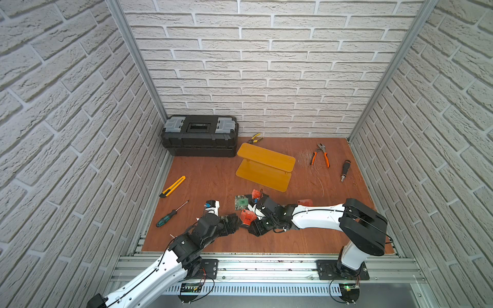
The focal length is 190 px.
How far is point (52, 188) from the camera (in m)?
0.505
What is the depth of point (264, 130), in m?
1.230
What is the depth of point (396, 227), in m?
0.881
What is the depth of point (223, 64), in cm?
89.8
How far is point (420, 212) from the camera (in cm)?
75.0
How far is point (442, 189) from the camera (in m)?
0.662
